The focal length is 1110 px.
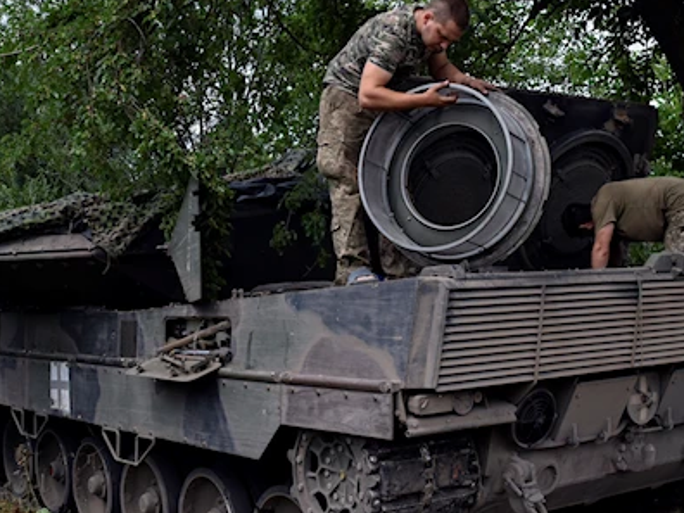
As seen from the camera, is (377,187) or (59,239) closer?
(377,187)

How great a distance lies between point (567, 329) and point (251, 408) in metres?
1.55

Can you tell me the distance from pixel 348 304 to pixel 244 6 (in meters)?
3.18

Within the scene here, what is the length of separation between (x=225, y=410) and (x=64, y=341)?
7.18ft

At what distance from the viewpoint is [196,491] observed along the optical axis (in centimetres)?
644

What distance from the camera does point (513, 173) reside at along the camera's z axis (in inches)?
195

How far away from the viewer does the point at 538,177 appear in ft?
16.2

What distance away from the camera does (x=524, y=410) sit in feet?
16.3

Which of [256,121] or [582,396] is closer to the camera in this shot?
[582,396]

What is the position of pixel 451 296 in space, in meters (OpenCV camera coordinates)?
(0.43, 0.16, 4.36)

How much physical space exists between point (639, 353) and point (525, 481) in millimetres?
850

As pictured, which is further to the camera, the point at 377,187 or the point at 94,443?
the point at 94,443

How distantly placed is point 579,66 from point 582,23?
1822 mm

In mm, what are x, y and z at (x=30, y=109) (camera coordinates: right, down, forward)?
(-1986, -935, 7121)

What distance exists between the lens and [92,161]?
6410 mm

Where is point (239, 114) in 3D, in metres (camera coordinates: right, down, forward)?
(-0.62, -0.85, 6.71)

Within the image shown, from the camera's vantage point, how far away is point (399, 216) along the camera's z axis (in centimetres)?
536

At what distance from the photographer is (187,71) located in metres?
6.75

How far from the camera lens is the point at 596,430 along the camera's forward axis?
5.33m

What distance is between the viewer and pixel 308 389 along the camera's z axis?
193 inches

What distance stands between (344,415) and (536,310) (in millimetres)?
921

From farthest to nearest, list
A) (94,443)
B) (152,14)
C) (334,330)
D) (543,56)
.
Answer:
(543,56)
(94,443)
(152,14)
(334,330)

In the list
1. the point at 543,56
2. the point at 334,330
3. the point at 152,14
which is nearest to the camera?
the point at 334,330
